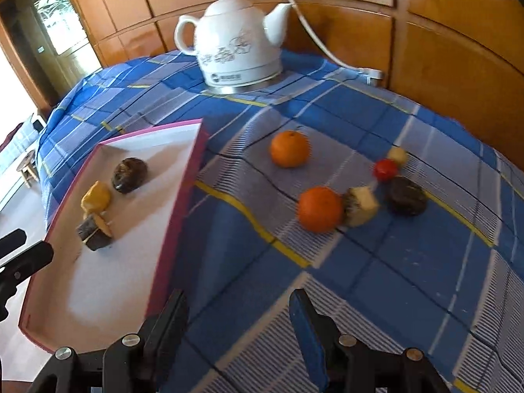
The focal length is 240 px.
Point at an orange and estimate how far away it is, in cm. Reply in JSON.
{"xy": [320, 206], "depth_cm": 17.8}
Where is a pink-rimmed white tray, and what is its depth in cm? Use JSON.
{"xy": [88, 298], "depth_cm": 20.3}
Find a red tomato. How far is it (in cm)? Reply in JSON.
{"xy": [385, 169], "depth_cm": 20.4}
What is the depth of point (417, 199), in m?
0.177
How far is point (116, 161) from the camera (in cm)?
31.4
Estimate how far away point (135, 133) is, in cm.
29.7
